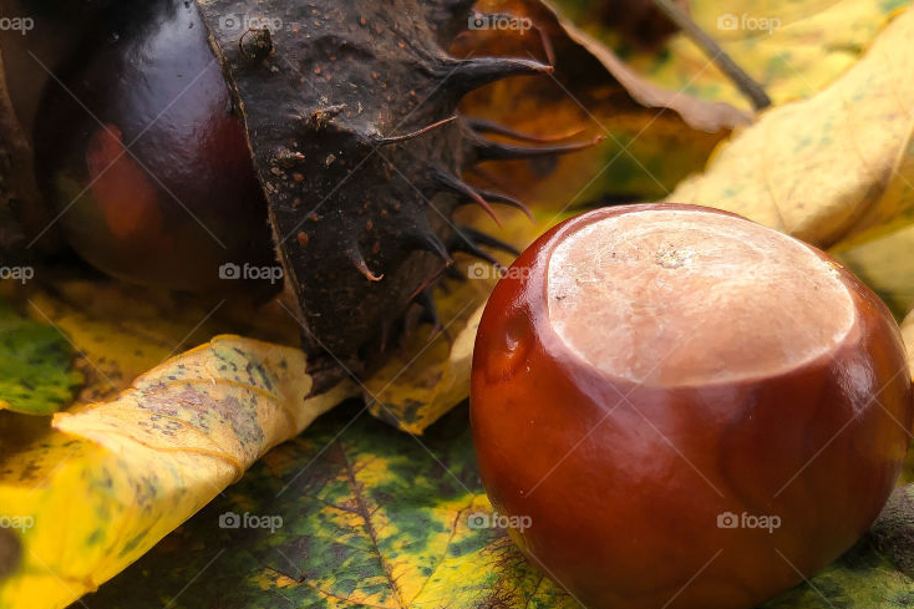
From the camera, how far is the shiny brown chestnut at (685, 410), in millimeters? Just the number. 141
